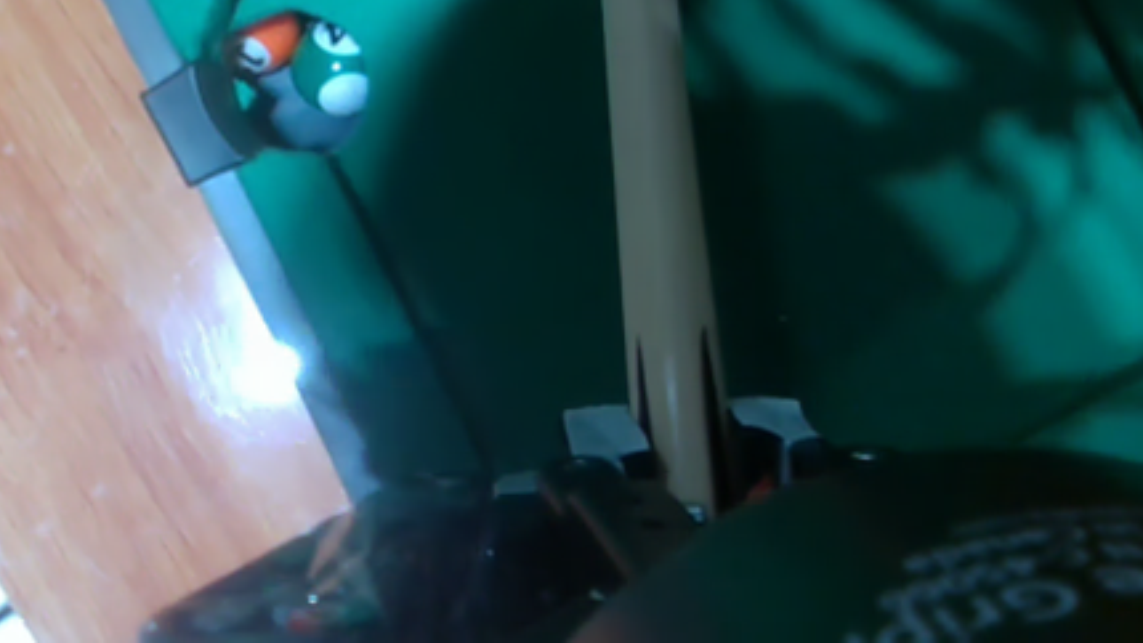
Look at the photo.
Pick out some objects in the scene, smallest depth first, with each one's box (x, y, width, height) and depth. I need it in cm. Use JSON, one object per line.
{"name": "green billiard ball", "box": [290, 19, 79, 98], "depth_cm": 30.3}
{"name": "orange billiard ball", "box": [229, 11, 77, 66], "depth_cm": 30.4}

